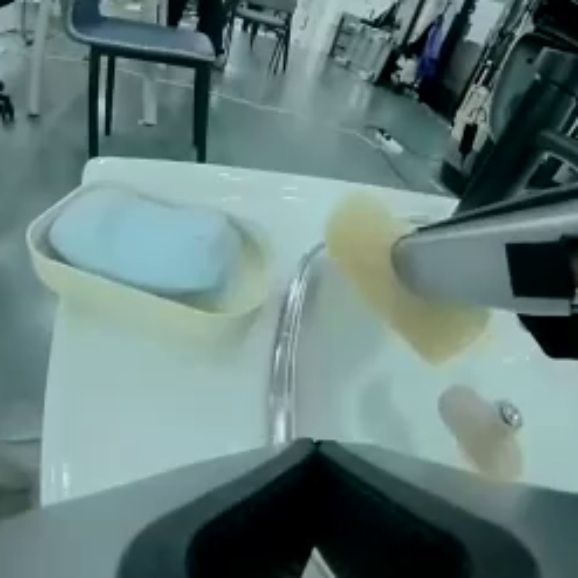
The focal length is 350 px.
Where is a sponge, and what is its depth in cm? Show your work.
Position in the image: (361, 228)
Edges: (336, 208), (464, 348)
Span in pixels = √((464 − 336)² + (348 − 208)²) = 190 px
Real span ≈ 9.1 cm
Depth = focal length × real span ÷ span in pixels = 350 × 9.1 ÷ 190 = 16.8 cm
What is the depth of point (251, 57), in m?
2.820
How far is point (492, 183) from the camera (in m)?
0.260
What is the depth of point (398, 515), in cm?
6.7
